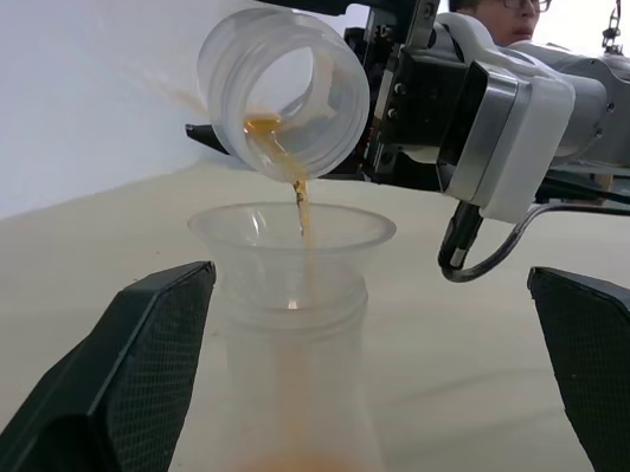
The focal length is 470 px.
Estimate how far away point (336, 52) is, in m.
0.164
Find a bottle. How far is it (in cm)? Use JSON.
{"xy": [261, 75], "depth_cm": 17.4}
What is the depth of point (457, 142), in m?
0.167
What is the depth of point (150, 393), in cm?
6.9
